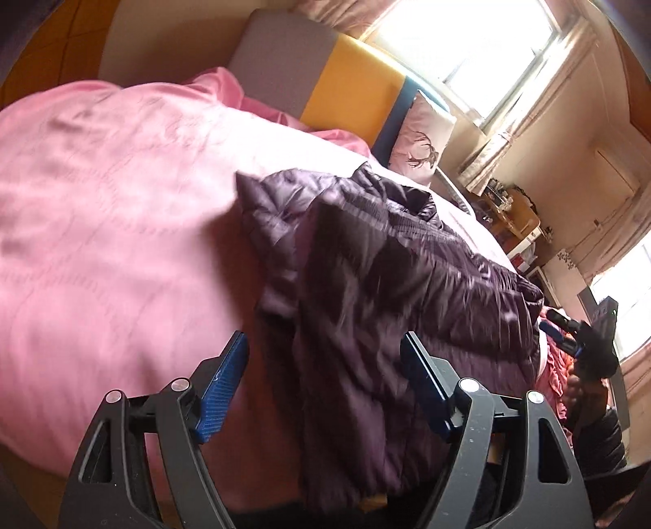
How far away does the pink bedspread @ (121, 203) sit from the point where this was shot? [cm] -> The estimated depth of the pink bedspread @ (121, 203) from the camera is 17.5cm.
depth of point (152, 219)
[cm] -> Relative to the camera, point (152, 219) sits at a depth of 18.4cm.
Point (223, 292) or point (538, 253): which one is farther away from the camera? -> Comparing point (538, 253) and point (223, 292), the more distant object is point (538, 253).
